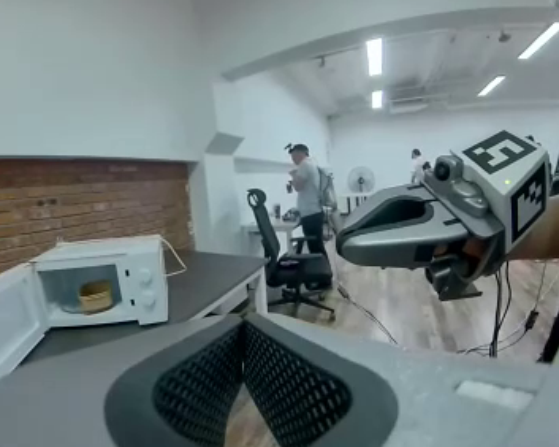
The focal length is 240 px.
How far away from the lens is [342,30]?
4.061 feet

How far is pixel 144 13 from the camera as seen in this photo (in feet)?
3.647

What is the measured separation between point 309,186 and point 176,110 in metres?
1.455

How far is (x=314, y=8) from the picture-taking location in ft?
4.116

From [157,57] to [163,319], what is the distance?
162.7 cm

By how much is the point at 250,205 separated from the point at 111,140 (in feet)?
3.796

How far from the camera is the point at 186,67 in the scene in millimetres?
1532

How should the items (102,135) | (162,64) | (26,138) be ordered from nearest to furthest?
1. (26,138)
2. (102,135)
3. (162,64)

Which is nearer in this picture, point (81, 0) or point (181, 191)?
point (81, 0)

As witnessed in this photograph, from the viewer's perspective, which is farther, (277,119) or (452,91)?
(452,91)

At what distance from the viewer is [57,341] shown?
50.0 cm

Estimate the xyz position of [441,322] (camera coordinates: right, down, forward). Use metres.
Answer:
(1.231, 0.769, 1.647)

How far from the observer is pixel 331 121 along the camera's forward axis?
5.234 metres

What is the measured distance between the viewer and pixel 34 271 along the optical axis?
1.634 feet

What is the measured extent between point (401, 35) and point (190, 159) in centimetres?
174.1

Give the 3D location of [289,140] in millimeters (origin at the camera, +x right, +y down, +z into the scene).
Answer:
(168, -1297, 3606)

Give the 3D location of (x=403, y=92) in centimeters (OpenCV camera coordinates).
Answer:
(277.0, -273.9, 452.7)

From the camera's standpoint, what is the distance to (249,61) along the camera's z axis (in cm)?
150.8

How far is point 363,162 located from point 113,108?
5.048 metres

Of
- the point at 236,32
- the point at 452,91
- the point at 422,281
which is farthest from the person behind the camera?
the point at 452,91

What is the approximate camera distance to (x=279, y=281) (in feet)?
6.053

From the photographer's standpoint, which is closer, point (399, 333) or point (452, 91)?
point (399, 333)

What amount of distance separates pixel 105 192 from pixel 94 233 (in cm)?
24.6
